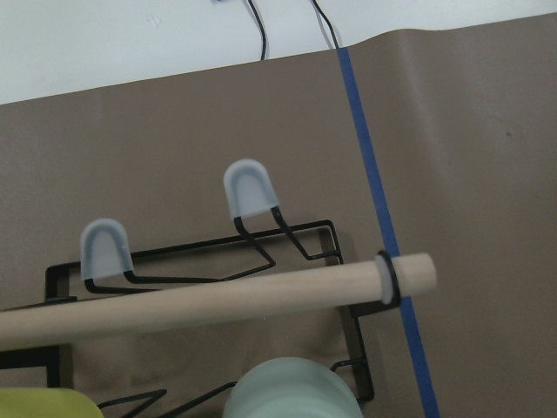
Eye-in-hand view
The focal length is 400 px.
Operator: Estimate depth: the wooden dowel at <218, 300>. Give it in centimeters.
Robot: about 14.1 cm
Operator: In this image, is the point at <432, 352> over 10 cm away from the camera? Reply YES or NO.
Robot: YES
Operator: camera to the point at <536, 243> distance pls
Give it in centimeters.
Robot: about 31.4 cm
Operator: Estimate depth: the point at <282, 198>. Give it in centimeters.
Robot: about 34.0 cm
